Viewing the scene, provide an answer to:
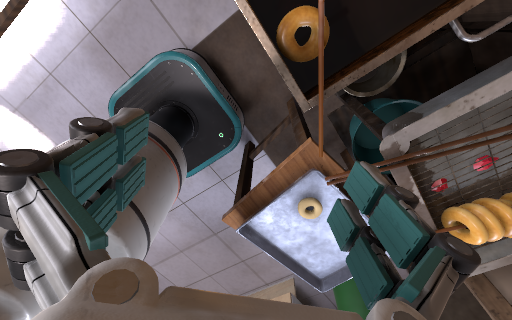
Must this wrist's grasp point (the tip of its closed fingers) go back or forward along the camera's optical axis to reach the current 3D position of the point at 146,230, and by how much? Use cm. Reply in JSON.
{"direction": "forward", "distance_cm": 32.5}

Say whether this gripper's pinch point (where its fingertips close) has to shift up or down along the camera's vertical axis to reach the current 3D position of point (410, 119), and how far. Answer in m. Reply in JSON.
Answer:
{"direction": "up", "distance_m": 0.081}

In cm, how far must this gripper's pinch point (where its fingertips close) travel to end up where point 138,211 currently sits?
38.7

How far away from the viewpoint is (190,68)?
89.9 cm

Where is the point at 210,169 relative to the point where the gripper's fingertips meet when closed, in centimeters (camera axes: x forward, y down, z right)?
(119.2, 4.5, -24.6)

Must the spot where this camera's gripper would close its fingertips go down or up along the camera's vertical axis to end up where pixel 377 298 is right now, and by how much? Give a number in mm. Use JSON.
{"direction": "down", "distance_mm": 54}

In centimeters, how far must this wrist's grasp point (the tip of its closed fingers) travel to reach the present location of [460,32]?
39.0

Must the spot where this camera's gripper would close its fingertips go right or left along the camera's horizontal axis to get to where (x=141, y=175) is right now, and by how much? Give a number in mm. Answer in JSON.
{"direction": "left", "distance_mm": 61}

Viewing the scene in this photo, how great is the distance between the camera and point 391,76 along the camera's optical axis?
0.686 metres

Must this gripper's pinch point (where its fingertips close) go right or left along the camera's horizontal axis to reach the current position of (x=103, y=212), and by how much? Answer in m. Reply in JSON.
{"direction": "left", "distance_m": 0.060}

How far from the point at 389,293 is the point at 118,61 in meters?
1.289

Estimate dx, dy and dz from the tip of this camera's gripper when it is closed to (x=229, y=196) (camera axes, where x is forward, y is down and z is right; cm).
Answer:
(127.5, 20.6, -15.0)

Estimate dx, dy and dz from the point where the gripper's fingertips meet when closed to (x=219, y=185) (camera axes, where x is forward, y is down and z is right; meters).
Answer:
(1.240, 0.138, -0.204)

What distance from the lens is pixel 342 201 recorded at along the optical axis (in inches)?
6.07

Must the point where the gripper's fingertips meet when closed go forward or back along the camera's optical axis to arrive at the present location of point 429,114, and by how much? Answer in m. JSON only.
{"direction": "forward", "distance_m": 0.235}

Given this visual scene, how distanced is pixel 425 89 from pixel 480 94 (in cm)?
55.4

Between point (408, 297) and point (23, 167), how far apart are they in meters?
0.112

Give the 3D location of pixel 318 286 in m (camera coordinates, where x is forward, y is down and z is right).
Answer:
(0.861, 0.447, 0.221)

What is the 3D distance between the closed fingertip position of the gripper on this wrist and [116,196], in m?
0.071

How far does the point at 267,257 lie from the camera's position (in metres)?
1.658
